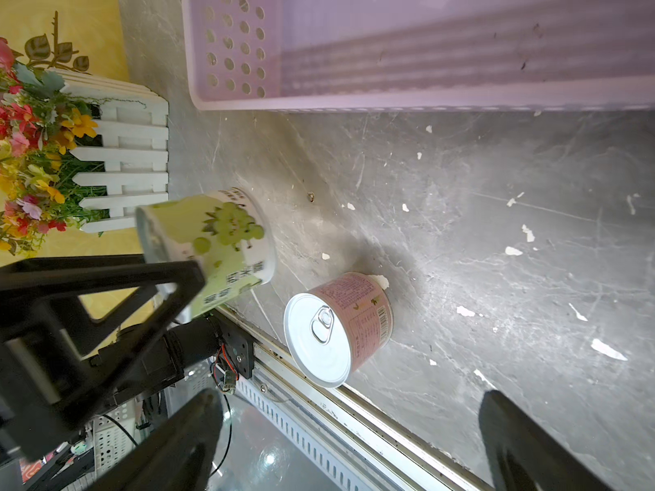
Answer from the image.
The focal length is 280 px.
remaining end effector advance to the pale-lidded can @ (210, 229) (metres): 0.09
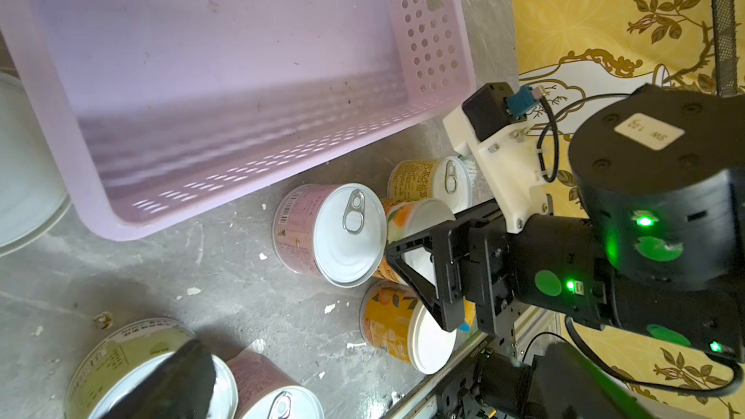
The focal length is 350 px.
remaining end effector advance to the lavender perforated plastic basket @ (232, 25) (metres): 0.23
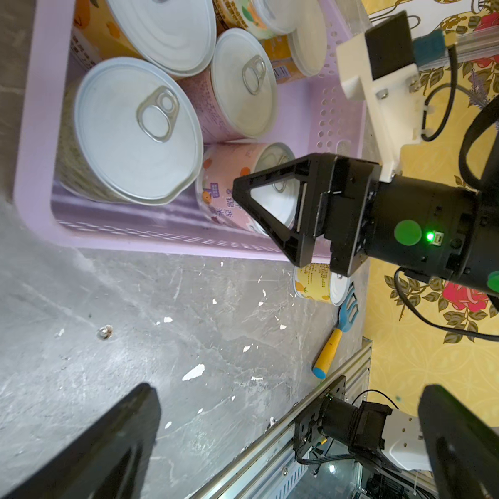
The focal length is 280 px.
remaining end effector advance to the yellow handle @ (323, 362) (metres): 0.30
